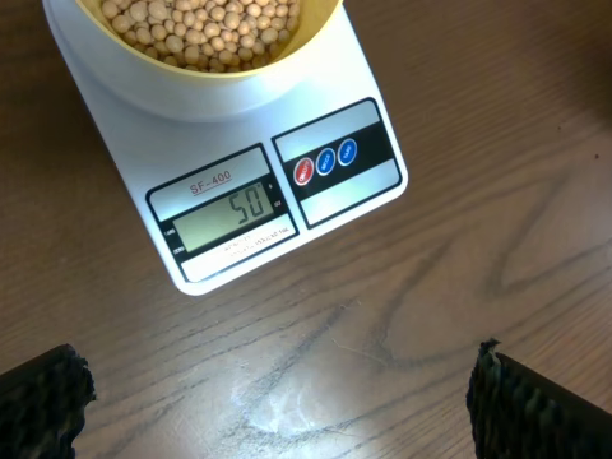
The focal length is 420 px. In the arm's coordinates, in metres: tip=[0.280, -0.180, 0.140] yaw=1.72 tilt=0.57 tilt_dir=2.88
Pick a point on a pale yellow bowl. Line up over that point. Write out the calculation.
Pale yellow bowl: pixel (306, 33)
Where the gripper would land: (216, 303)
Error right in the picture ≈ 0.029 m
Error up in the picture ≈ 0.124 m
Picture right, in the arm's axes = (cos(yaw), sin(yaw)) = (cos(1.72), sin(1.72)) = (-0.149, 0.989)
Picture up, in the arm's axes = (-sin(yaw), cos(yaw)) = (-0.989, -0.149)
Move = error right * picture right + error up * picture up = 0.029 * (-0.149, 0.989) + 0.124 * (-0.989, -0.149) = (-0.127, 0.010) m
New position = tip + move = (0.280, -0.180) + (-0.127, 0.010) = (0.153, -0.170) m
Length of the move = sqrt((-0.127)^2 + 0.010^2) = 0.127 m
Lined up before the move (within 0.02 m)? 0.127 >= 0.02, so no
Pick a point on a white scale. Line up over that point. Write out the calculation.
White scale: pixel (249, 182)
Where the gripper would land: (216, 303)
Error right in the picture ≈ 0.014 m
Error up in the picture ≈ 0.068 m
Picture right, in the arm's axes = (cos(yaw), sin(yaw)) = (cos(1.72), sin(1.72)) = (-0.149, 0.989)
Picture up, in the arm's axes = (-sin(yaw), cos(yaw)) = (-0.989, -0.149)
Move = error right * picture right + error up * picture up = 0.014 * (-0.149, 0.989) + 0.068 * (-0.989, -0.149) = (-0.069, 0.004) m
New position = tip + move = (0.280, -0.180) + (-0.069, 0.004) = (0.211, -0.176) m
Length of the move = sqrt((-0.069)^2 + 0.004^2) = 0.069 m
Lined up before the move (within 0.02 m)? 0.069 >= 0.02, so no
